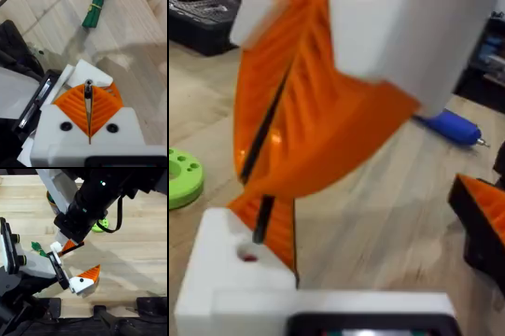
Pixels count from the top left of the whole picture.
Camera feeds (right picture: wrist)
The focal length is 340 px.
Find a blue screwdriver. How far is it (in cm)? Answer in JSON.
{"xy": [450, 125], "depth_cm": 63.5}
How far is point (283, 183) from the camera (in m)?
0.12
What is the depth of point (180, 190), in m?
0.36
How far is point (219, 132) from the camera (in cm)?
49.2
